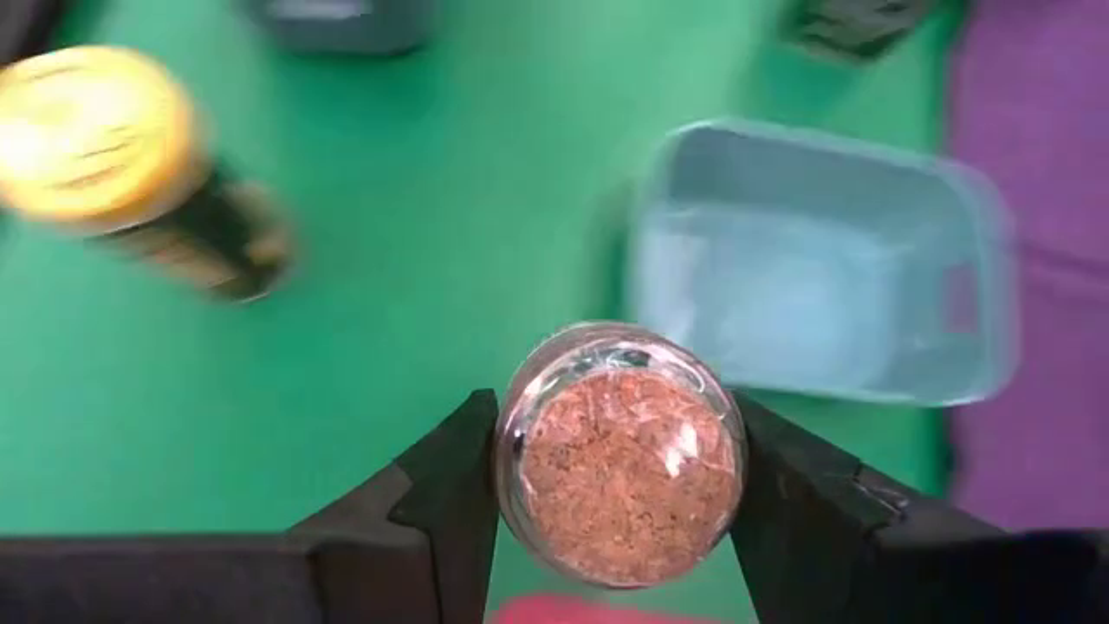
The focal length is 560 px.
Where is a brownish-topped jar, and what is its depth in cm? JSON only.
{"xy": [621, 449], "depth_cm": 7.6}
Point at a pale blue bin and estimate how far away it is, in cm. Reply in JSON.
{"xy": [822, 271], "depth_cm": 28.5}
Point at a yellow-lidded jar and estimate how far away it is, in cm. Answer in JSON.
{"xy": [110, 172], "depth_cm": 14.6}
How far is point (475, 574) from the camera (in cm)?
8.0
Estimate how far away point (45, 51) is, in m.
0.255
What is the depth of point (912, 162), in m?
0.241
